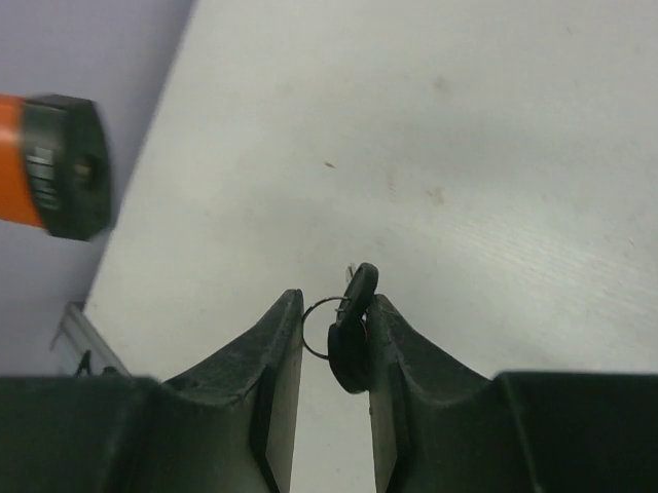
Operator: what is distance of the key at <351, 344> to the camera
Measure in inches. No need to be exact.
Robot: I'd say 6 in.
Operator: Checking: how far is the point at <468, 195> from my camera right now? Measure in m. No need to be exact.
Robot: That's 0.35 m.
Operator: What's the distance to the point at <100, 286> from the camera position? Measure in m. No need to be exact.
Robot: 0.71 m or so.
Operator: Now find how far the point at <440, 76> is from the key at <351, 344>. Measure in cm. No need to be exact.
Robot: Roughly 31 cm.
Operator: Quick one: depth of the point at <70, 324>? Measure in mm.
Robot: Roughly 734 mm from the viewpoint.
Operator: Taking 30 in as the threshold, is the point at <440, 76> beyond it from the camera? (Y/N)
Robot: N
